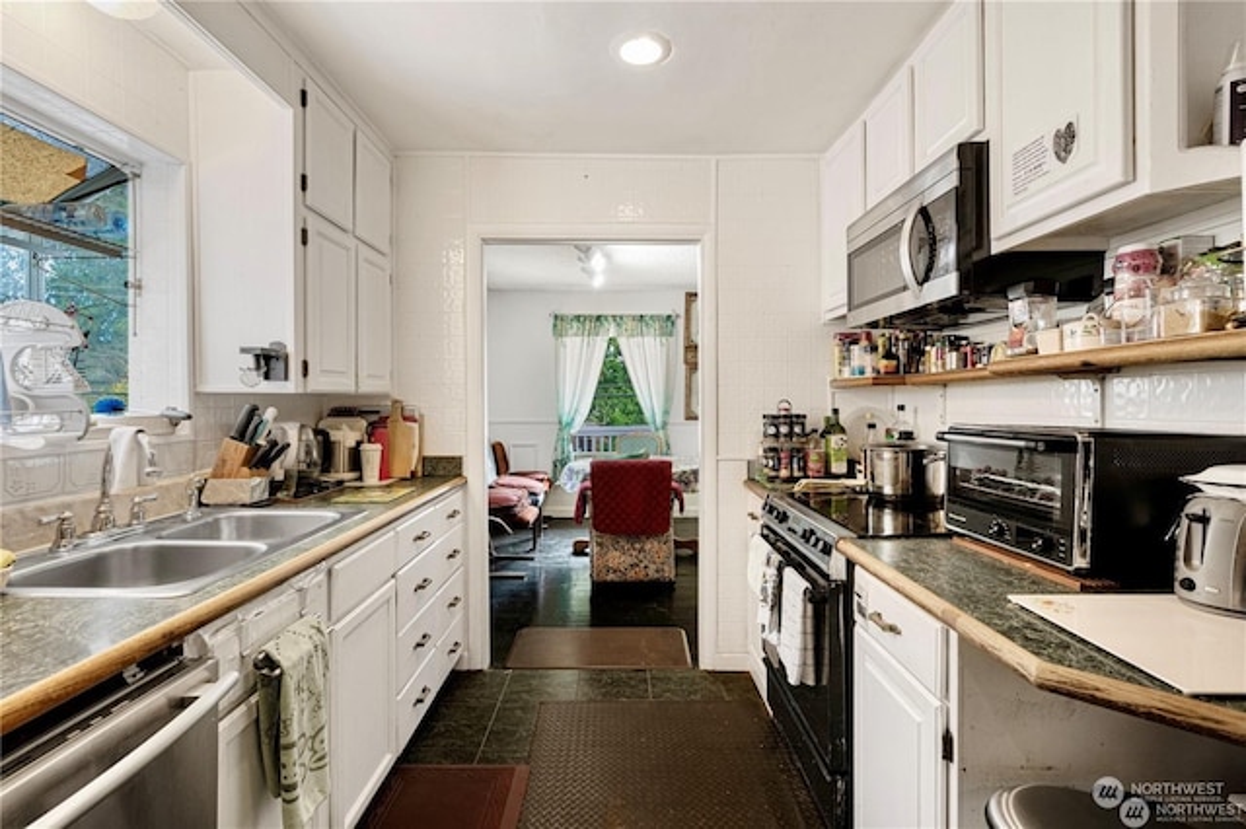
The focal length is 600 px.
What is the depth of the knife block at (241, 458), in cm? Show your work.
Edges: (210, 471), (267, 471)
True span ≈ 19.0 cm
Apparent span = 267 − 210 = 57 px
Distance from the camera = focal length × true span / apparent span = 600 × 19.0 / 57 = 200.0 cm
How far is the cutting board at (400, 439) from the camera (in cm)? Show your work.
Edges: (400, 400), (403, 479)
True span ≈ 36.5 cm
Apparent span = √((403 − 400)² + (479 − 400)²) = 79 px
Distance from the camera = focal length × true span / apparent span = 600 × 36.5 / 79 = 277.2 cm
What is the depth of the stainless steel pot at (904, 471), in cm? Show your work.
Edges: (865, 471), (945, 471)
True span ≈ 28.9 cm
Apparent span = 945 − 865 = 80 px
Distance from the camera = focal length × true span / apparent span = 600 × 28.9 / 80 = 216.8 cm
